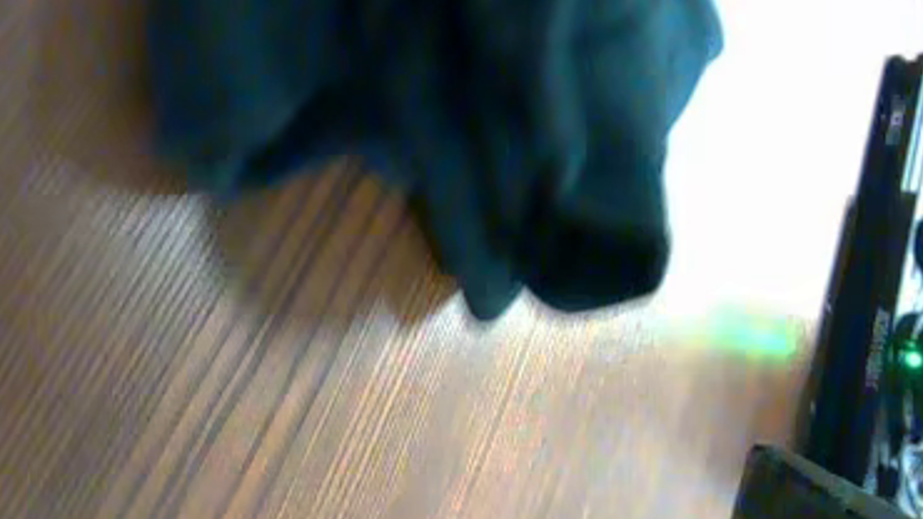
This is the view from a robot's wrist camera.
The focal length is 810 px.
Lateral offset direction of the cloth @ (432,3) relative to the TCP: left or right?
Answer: Right.
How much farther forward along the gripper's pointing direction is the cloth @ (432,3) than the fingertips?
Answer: 11.3 centimetres.
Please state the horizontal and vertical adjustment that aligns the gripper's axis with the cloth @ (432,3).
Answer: Right: 1.9 centimetres, up: 3.3 centimetres.
